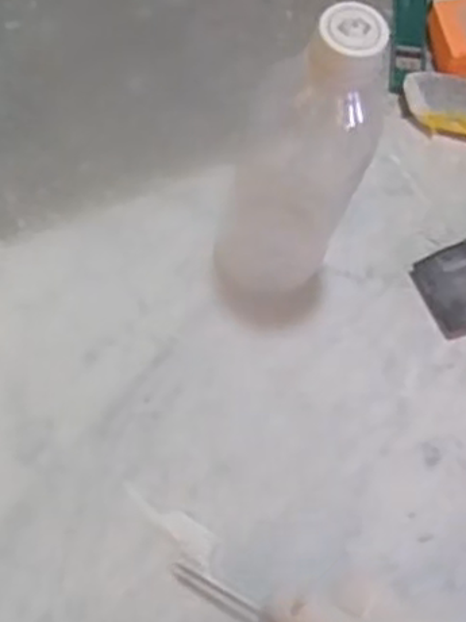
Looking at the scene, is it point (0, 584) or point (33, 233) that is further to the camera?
point (33, 233)

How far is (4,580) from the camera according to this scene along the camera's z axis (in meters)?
0.452

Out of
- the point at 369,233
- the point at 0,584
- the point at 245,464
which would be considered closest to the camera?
the point at 0,584

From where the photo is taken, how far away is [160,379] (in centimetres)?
50.7

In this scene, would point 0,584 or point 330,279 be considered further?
point 330,279

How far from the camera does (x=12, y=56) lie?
23.59 inches

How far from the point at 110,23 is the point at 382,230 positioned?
0.250 meters

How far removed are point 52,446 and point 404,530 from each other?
0.662 ft

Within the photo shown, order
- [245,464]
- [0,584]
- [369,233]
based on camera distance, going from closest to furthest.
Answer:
1. [0,584]
2. [245,464]
3. [369,233]

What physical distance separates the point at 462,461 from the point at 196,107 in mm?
290

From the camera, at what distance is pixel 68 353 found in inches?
19.96

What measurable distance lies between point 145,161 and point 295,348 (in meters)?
0.165

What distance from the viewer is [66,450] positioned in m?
0.486

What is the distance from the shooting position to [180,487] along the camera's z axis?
48.5 centimetres

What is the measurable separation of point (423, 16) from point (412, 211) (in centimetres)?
16.9

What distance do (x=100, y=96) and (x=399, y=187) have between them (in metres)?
0.214

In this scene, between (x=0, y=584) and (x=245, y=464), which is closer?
(x=0, y=584)

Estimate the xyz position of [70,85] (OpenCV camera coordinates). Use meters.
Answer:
(-0.114, -0.158, 0.598)

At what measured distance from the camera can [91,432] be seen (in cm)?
49.1

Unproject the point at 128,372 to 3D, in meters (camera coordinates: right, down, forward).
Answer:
(-0.062, 0.036, 0.506)

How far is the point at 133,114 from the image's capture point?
59.5cm

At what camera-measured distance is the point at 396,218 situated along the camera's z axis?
567 mm

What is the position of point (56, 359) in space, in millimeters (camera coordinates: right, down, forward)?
(-105, 28, 504)
